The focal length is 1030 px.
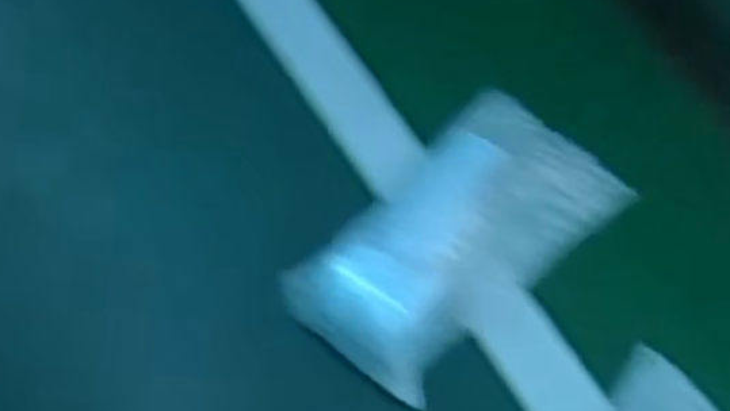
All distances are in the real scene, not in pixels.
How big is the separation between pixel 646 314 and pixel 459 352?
0.109 m

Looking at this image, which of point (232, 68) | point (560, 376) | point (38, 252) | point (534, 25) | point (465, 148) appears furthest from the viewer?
point (534, 25)

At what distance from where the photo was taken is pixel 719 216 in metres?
0.603

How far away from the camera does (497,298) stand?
593 mm

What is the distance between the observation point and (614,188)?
0.620m

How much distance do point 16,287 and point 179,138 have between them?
228mm

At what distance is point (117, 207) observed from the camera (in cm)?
87.5

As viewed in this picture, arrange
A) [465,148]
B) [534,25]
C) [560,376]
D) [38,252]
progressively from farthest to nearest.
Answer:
[534,25], [38,252], [465,148], [560,376]

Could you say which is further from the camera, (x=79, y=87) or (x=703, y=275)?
(x=79, y=87)

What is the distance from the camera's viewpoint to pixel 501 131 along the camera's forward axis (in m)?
0.645

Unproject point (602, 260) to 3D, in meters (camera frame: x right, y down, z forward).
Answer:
(0.138, 0.032, 0.603)

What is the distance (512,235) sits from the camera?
1.978ft

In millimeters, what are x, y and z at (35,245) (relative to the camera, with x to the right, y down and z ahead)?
(-290, 35, 903)

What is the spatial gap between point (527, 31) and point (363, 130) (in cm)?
78.1

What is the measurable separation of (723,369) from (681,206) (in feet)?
0.326

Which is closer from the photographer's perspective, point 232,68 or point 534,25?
point 232,68

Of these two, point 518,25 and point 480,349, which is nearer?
point 480,349

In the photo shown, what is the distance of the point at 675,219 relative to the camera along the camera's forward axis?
24.02 inches

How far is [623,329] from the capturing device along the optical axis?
590 millimetres

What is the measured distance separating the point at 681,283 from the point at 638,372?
2.30 inches

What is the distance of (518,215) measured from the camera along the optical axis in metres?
0.609

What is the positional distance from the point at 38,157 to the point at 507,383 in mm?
467

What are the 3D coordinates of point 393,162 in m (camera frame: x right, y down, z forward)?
(0.018, -0.027, 0.661)
